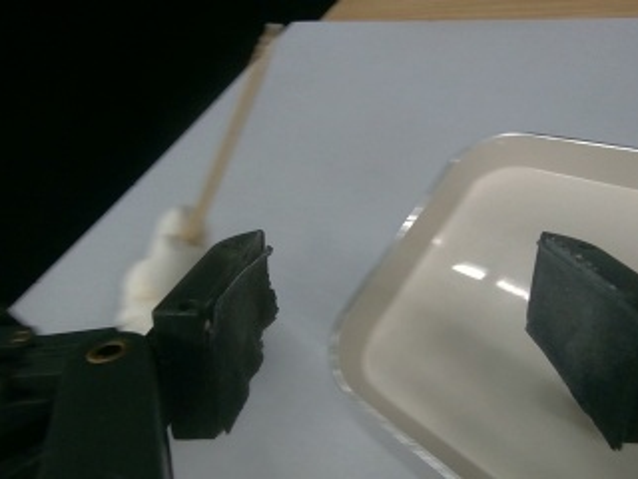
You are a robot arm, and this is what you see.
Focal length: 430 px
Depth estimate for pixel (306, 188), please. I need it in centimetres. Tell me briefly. About 30.4 centimeters from the camera.
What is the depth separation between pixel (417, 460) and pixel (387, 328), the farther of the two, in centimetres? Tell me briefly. Just about 3.9 centimeters.
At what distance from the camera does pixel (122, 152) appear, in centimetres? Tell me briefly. Approximately 87.9 centimeters.
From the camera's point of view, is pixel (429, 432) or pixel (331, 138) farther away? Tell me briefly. That would be pixel (331, 138).
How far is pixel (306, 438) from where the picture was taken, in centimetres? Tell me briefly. Close to 19.7 centimeters.
